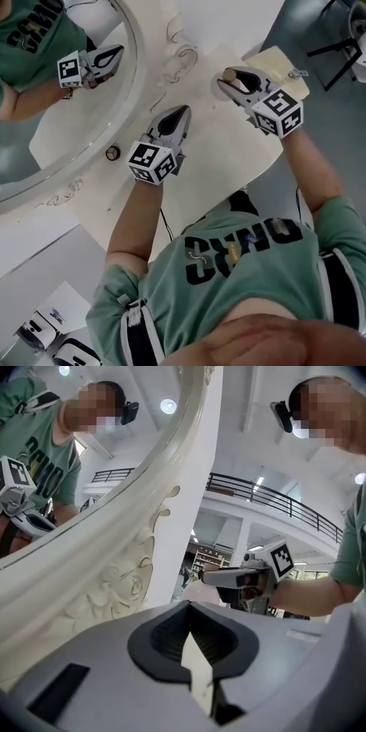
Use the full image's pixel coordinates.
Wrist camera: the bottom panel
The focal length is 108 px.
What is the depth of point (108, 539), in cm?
10.2
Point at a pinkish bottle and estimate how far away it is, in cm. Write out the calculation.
Position in the image: (202, 590)
Endpoints: (183, 590), (218, 593)
Size in pixels = √((218 - 183)² + (593 - 590)²) = 35 px
Physical size ≈ 7.0 cm
Distance from the camera = focal length × physical size / size in pixels = 108 × 7.0 / 35 = 21.6 cm
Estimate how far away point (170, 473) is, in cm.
17.6
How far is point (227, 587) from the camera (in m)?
0.181
